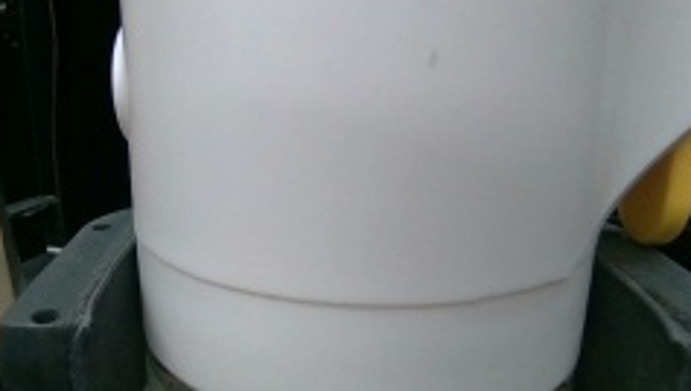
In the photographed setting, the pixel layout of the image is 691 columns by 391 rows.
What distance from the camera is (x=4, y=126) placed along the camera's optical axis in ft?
3.748

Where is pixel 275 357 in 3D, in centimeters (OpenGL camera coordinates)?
(-0.8, -1.7, -6.7)

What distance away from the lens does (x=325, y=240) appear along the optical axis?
0.062m

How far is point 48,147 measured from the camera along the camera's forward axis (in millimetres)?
1221

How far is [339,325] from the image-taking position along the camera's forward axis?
0.212 ft

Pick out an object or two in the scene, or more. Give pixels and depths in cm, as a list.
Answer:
- white-capped jar (362, 220): 6.1 cm

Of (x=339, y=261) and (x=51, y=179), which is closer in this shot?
(x=339, y=261)

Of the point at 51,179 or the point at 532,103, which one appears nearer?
the point at 532,103

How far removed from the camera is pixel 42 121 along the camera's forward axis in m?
1.199

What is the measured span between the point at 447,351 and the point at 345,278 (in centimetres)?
1.4

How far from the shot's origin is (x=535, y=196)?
0.210 feet

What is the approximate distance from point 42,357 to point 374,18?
5.0 cm

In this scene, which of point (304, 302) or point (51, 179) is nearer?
point (304, 302)

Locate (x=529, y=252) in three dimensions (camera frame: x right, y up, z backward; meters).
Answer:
(0.019, -0.006, -0.066)

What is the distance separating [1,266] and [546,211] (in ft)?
0.411

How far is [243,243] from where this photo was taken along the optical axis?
6.4 cm

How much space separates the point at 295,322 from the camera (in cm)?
6.5
